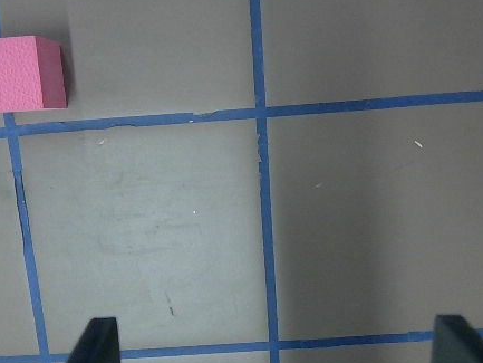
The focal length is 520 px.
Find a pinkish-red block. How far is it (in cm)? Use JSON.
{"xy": [13, 70], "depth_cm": 43.2}
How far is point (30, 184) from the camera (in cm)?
51.1
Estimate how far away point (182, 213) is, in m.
0.514
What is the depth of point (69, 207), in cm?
51.5
